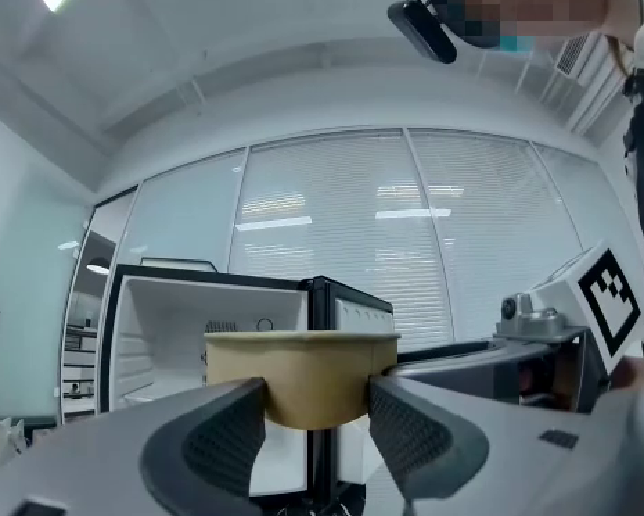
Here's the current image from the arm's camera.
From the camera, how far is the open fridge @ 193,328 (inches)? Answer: About 19.5 in.
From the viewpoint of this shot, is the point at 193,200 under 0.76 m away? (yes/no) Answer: No.
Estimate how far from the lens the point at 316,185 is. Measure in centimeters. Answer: I'd estimate 119.1 cm.
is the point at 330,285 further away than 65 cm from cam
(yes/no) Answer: No.
